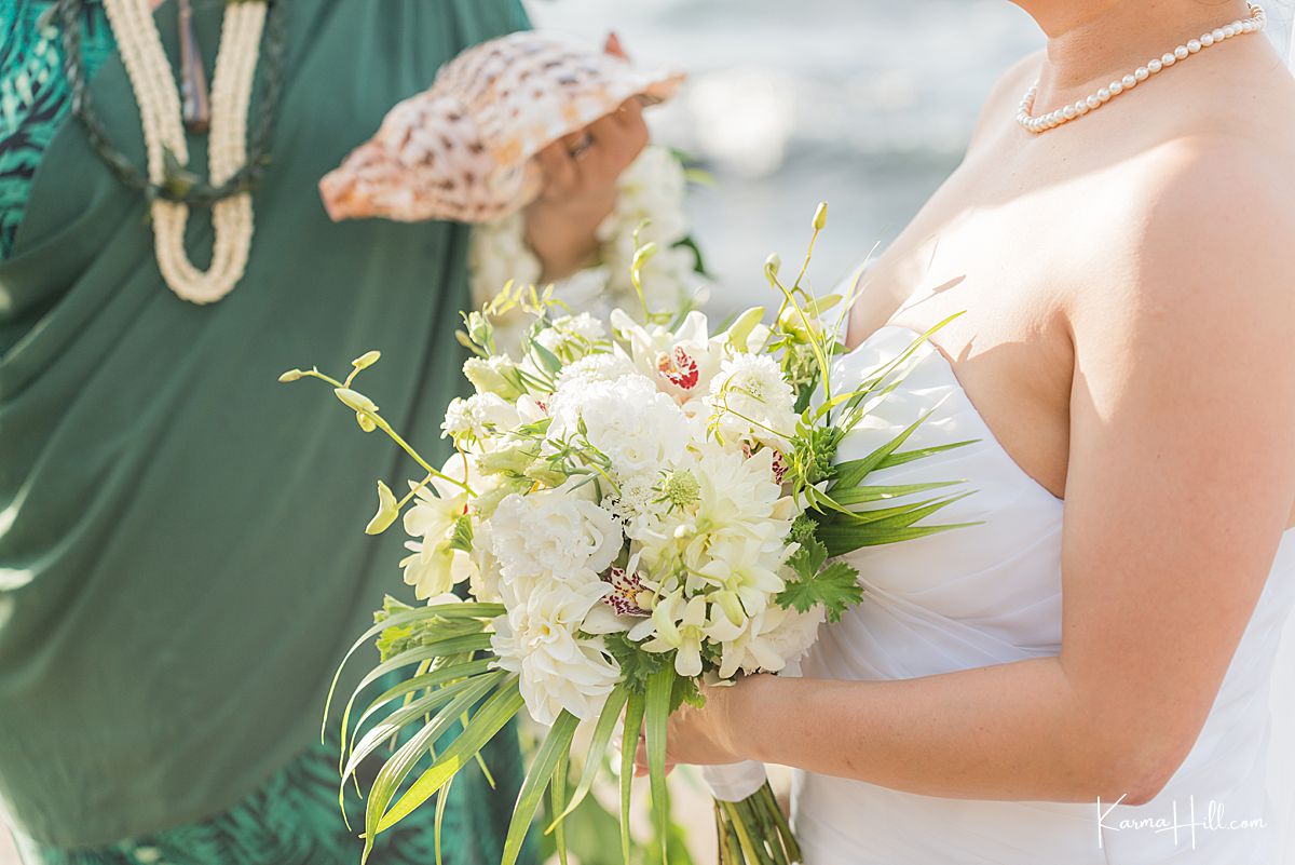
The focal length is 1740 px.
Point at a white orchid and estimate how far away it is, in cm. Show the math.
Pixel: (673, 353)
Edges: (611, 324), (714, 372)
Apparent size = sqrt((714 - 611)**2 + (372 - 324)**2) = 114 px
True size ~ 7.0 cm
Distance = focal length * true size / apparent size = 1740 * 7.0 / 114 = 106.8 cm
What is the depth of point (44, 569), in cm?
144.6
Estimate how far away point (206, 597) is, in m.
1.48
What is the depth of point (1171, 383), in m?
0.90
